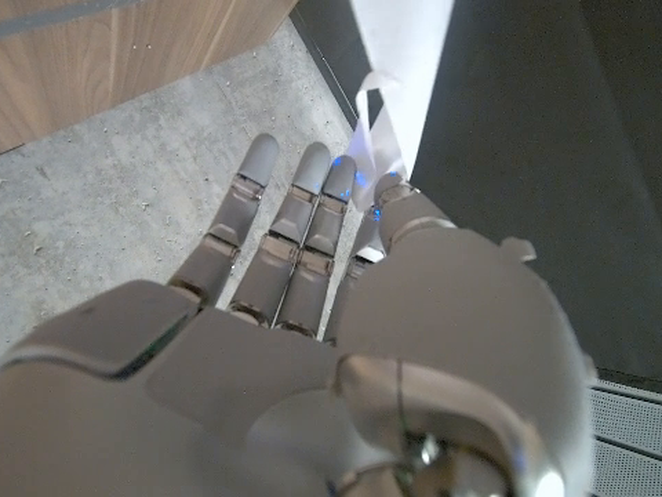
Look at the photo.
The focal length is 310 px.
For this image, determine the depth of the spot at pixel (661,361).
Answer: About 54.4 centimeters
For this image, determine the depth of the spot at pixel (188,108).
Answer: About 54.1 centimeters
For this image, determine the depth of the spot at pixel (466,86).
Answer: About 49.5 centimeters
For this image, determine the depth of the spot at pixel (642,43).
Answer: About 35.4 centimeters
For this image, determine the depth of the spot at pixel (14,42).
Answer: About 25.6 centimeters
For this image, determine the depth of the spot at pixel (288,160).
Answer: About 65.6 centimeters
